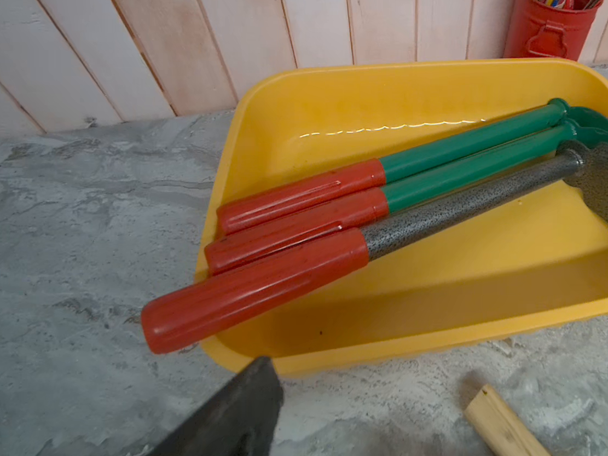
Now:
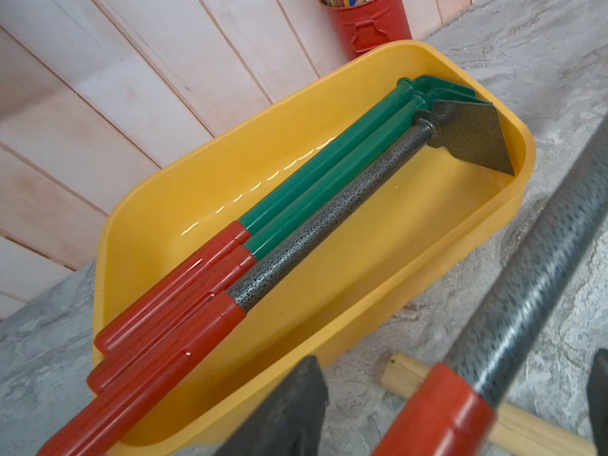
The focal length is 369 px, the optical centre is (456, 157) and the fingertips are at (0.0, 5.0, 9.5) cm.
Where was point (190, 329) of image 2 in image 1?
[318, 252]
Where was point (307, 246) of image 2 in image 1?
[441, 224]
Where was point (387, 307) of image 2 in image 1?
[489, 332]
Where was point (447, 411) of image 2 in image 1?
out of view
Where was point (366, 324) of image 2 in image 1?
[461, 337]
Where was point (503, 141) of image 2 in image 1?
out of view
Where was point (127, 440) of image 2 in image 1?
[220, 337]
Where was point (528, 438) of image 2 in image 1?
out of view
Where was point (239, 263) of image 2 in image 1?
[373, 206]
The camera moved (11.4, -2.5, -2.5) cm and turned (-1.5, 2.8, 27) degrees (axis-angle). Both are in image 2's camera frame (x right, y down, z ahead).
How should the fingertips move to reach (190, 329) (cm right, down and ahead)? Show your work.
Match in image 1: (318, 252)
Lens distortion: small
Without the rotation = (318, 252) rotated by (1.5, -2.8, -27) degrees = (356, 300)
Parallax in x = 356 - 190 = 166 px
Pixels from centre = 356 - 456 = -100 px
Depth = (focal length · move right - pixels from centre · move ahead) / parallax = (369 · 11.4 - (-100) · (-2.5)) / 166 = (4206.6 - 250) / 166 = 3956.6 / 166 = 23.8 cm
Right of the camera ≈ -17.1 cm
Down from the camera ≈ 10.4 cm
Offset = (right, down, depth) - fingertips = (-17.1, 10.4, 23.8) - (0.0, 5.0, 9.5) = (-17.1, 5.4, 14.3) cm
Would closing now pinch that exact spot? no
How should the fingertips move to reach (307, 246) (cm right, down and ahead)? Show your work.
Match in image 1: (441, 224)
Lens distortion: small
Without the rotation = (441, 224) rotated by (1.5, -2.8, -27) degrees = (453, 218)
Parallax in x = 453 - 307 = 146 px
Pixels from centre = 453 - 456 = -3 px
Depth = (focal length · move right - pixels from centre · move ahead) / parallax = (369 · 11.4 - (-3) · (-2.5)) / 146 = (4206.6 - 7.5) / 146 = 4199.1 / 146 = 28.8 cm
Right of the camera ≈ -11.6 cm
Down from the camera ≈ 6.5 cm
Offset = (right, down, depth) - fingertips = (-11.6, 6.5, 28.8) - (0.0, 5.0, 9.5) = (-11.6, 1.5, 19.3) cm
Would closing now pinch that exact spot? no
